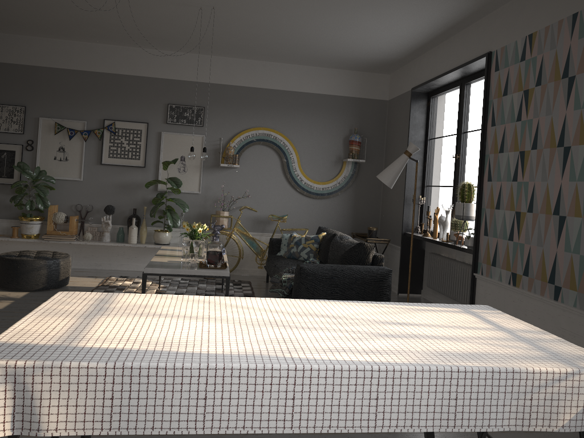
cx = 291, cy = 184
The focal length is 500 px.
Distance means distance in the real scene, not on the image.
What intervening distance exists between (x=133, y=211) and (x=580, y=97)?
17.4ft

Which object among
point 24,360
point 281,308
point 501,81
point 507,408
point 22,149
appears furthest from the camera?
point 22,149

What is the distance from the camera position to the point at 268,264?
19.9ft

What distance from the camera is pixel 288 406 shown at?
4.44ft

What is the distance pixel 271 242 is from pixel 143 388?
5.18 meters

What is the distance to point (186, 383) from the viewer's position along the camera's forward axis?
51.7 inches

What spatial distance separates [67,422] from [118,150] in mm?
5858

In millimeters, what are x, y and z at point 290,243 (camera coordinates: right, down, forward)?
(-17, 709, 6092)

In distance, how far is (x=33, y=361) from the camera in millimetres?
1261

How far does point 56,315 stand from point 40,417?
1.56 feet

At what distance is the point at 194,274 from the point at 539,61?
10.7 ft

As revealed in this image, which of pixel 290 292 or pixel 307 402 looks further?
pixel 290 292

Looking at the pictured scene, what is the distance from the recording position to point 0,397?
124 centimetres

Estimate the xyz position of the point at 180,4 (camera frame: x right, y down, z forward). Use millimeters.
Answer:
(-1109, -1787, 5018)

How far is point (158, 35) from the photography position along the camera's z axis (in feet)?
20.1

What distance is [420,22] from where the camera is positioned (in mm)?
5053

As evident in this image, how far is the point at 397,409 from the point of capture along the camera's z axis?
1.40m

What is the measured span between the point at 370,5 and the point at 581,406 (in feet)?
13.0

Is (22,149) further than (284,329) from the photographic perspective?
Yes

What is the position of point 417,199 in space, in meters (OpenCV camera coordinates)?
(1.59, 0.19, 6.39)

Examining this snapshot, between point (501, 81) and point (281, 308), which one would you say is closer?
point (281, 308)

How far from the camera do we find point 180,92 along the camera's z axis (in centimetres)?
690

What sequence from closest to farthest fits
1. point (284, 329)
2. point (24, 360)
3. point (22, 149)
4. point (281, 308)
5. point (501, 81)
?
1. point (24, 360)
2. point (284, 329)
3. point (281, 308)
4. point (501, 81)
5. point (22, 149)
